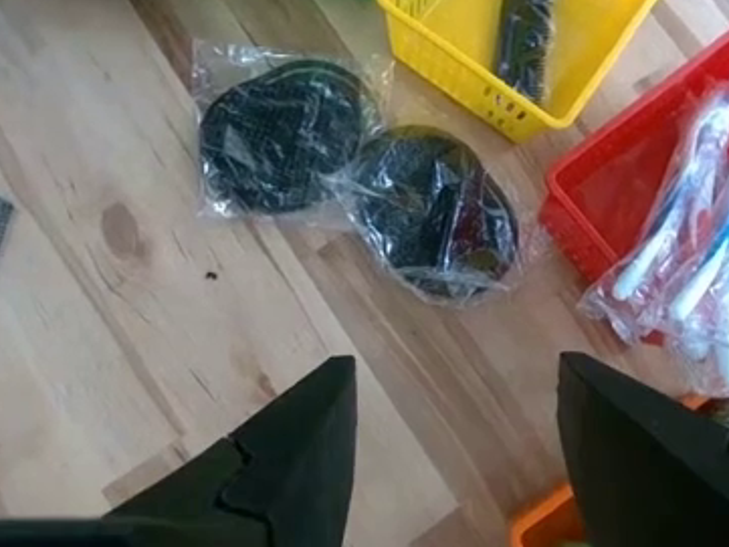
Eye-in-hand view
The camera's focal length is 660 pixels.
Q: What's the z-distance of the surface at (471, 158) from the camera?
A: 13.6 in.
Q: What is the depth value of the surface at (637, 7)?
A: 13.6 in.
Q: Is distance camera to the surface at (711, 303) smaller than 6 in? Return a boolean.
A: False
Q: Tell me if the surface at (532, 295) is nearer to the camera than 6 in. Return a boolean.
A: False
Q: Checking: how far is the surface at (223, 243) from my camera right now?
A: 13.1 in.
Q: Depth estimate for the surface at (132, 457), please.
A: 12.0 in.
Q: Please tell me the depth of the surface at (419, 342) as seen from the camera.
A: 13.0 in.
